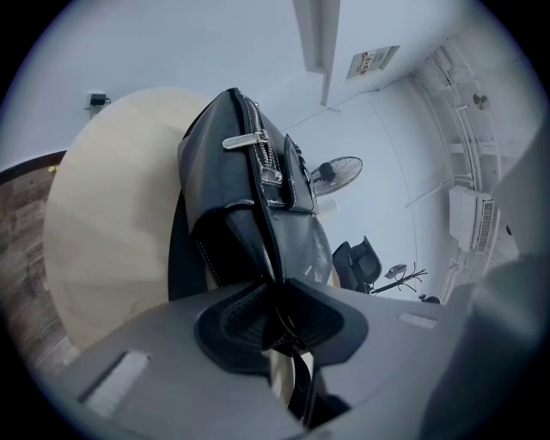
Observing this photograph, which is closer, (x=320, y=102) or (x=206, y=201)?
(x=206, y=201)

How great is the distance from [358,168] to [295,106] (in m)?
0.940

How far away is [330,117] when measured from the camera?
4.057ft

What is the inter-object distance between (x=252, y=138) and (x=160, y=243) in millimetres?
124

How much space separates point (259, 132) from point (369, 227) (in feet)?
6.796

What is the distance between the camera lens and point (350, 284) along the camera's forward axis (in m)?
0.685

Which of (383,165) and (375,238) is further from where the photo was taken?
(375,238)

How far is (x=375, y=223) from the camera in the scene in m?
1.591

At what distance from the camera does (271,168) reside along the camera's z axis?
0.109m

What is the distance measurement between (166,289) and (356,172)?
1638mm

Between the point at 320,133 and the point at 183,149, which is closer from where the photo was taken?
the point at 183,149

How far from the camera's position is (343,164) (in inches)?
49.37

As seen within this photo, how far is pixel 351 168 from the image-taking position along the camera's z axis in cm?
125.1

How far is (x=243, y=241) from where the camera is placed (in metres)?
0.096

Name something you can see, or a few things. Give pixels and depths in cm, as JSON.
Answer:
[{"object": "bag", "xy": [250, 190], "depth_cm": 8.7}]

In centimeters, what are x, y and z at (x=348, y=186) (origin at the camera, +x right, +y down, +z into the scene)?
(93.1, -42.0, 149.0)

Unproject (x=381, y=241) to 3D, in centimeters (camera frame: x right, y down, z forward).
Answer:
(163.9, 35.3, 166.2)

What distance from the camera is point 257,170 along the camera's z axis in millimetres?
89
